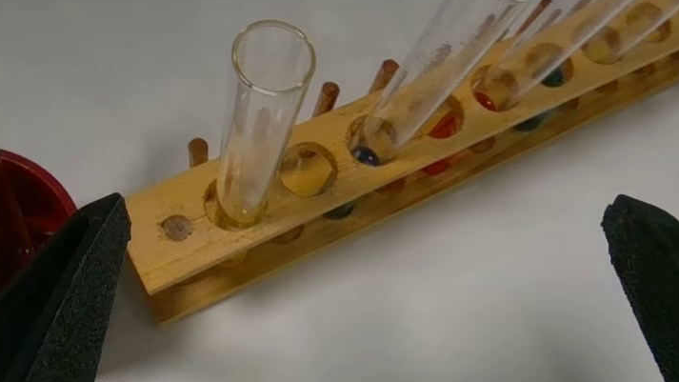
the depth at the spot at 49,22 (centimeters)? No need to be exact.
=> 33 centimeters.
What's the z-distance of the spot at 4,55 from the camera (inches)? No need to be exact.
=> 12 inches.
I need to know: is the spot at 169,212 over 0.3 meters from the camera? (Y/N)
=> N.
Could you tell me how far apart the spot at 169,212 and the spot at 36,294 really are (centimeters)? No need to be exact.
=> 13 centimeters.
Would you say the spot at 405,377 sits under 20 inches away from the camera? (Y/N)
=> Y.
